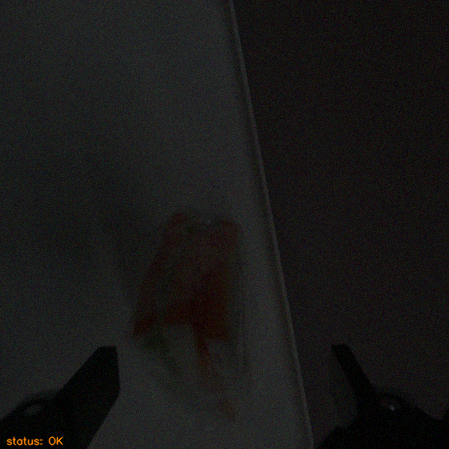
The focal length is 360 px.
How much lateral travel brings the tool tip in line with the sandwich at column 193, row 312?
0.016 metres left
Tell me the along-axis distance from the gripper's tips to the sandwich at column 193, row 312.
0.007 metres
